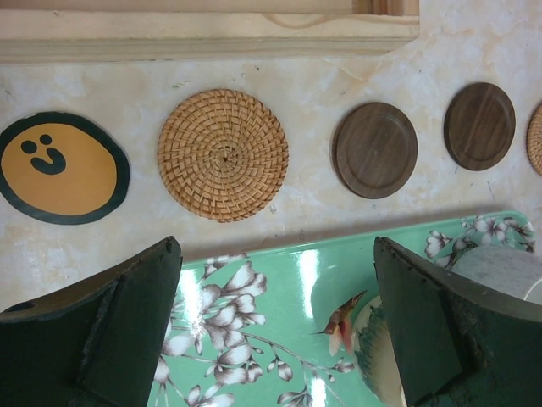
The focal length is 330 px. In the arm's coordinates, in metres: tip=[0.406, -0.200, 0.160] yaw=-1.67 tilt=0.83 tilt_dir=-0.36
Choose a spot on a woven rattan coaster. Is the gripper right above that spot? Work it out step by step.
Woven rattan coaster: pixel (223, 146)
Going straight down, the gripper lands at: (235, 215)
Gap right in the image ~ -0.010 m
Gap up in the image ~ 0.057 m
Image right, in the arm's axes = (cos(yaw), sin(yaw)) = (cos(-1.67), sin(-1.67)) = (-0.099, -0.995)
Image up, in the arm's axes = (-sin(yaw), cos(yaw)) = (0.995, -0.099)
Move = gap right * image right + gap up * image up = -0.010 * (-0.099, -0.995) + 0.057 * (0.995, -0.099) = (0.058, 0.004) m
New position = tip + move = (0.406, -0.200) + (0.058, 0.004) = (0.464, -0.196) m
Distance to move = sqrt(0.058**2 + 0.004**2) = 0.058 m
Lined up (within 0.02 m)? 0.058 >= 0.02, so no
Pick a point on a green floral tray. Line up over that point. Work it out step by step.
Green floral tray: pixel (241, 347)
Going straight down, the gripper lands at: (235, 215)
Gap right in the image ~ 0.005 m
Gap up in the image ~ -0.122 m
Image right, in the arm's axes = (cos(yaw), sin(yaw)) = (cos(-1.67), sin(-1.67)) = (-0.099, -0.995)
Image up, in the arm's axes = (-sin(yaw), cos(yaw)) = (0.995, -0.099)
Move = gap right * image right + gap up * image up = 0.005 * (-0.099, -0.995) + (-0.122) * (0.995, -0.099) = (-0.122, 0.007) m
New position = tip + move = (0.406, -0.200) + (-0.122, 0.007) = (0.284, -0.193) m
Distance to move = sqrt((-0.122)**2 + 0.007**2) = 0.122 m
Lined up before the move (within 0.02 m)? 0.122 >= 0.02, so no
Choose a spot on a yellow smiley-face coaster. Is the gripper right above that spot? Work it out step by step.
Yellow smiley-face coaster: pixel (64, 171)
Going straight down, the gripper lands at: (235, 215)
Gap right in the image ~ -0.127 m
Gap up in the image ~ 0.037 m
Image right, in the arm's axes = (cos(yaw), sin(yaw)) = (cos(-1.67), sin(-1.67)) = (-0.099, -0.995)
Image up, in the arm's axes = (-sin(yaw), cos(yaw)) = (0.995, -0.099)
Move = gap right * image right + gap up * image up = -0.127 * (-0.099, -0.995) + 0.037 * (0.995, -0.099) = (0.049, 0.123) m
New position = tip + move = (0.406, -0.200) + (0.049, 0.123) = (0.455, -0.077) m
Distance to move = sqrt(0.049**2 + 0.123**2) = 0.132 m
Lined up (within 0.02 m)? 0.132 >= 0.02, so no
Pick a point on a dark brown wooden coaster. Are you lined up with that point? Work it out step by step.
Dark brown wooden coaster: pixel (480, 118)
Going straight down, the gripper lands at: (235, 215)
Gap right in the image ~ 0.255 m
Gap up in the image ~ 0.093 m
Image right, in the arm's axes = (cos(yaw), sin(yaw)) = (cos(-1.67), sin(-1.67)) = (-0.099, -0.995)
Image up, in the arm's axes = (-sin(yaw), cos(yaw)) = (0.995, -0.099)
Move = gap right * image right + gap up * image up = 0.255 * (-0.099, -0.995) + 0.093 * (0.995, -0.099) = (0.067, -0.263) m
New position = tip + move = (0.406, -0.200) + (0.067, -0.263) = (0.473, -0.463) m
Distance to move = sqrt(0.067**2 + (-0.263)**2) = 0.271 m
Lined up (within 0.02 m)? 0.271 >= 0.02, so no
